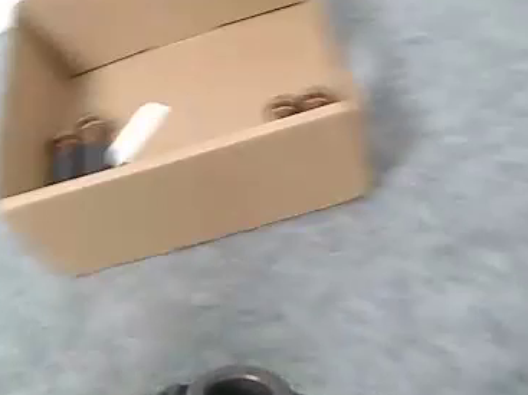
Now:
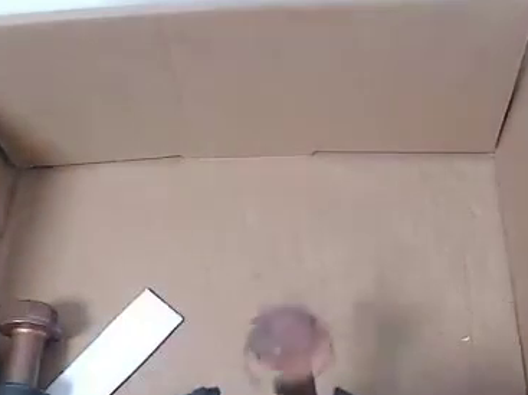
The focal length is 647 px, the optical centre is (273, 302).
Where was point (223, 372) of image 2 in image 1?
[190, 125]
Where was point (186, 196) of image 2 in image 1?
[158, 64]
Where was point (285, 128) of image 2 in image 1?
[200, 14]
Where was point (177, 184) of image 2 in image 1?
[152, 60]
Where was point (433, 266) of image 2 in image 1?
[286, 55]
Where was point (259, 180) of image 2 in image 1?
[194, 46]
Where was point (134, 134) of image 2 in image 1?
[125, 39]
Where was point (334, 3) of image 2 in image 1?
out of view
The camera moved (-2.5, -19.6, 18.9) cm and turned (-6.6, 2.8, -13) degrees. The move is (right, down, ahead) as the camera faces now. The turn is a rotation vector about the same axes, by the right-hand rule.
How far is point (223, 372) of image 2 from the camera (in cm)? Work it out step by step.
Match in image 1: (190, 125)
Lens distortion: small
Without the rotation = (190, 125) rotated by (6.6, -2.8, 13) degrees = (207, 22)
Shift in y = 22 − 372 = -350 px
Pixels from centre = 22 − 302 = -280 px
Depth = (focal length × move down − pixels from centre × move ahead) ÷ shift = (647 × (-19.6) − (-280) × 18.9) ÷ (-350) = (-12681.2 − (-5292)) ÷ (-350) = -7389.2 ÷ (-350) = 21.1 cm
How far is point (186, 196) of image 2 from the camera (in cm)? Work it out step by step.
Match in image 1: (158, 64)
Lens distortion: small
Without the rotation = (158, 64) rotated by (6.6, -2.8, 13) degrees = (187, -52)
Shift in y = -52 − 196 = -248 px
Pixels from centre = -52 − 302 = -354 px
Depth = (focal length × move down − pixels from centre × move ahead) ÷ shift = (647 × (-19.6) − (-354) × 18.9) ÷ (-248) = (-12681.2 − (-6690.6)) ÷ (-248) = -5990.6 ÷ (-248) = 24.2 cm
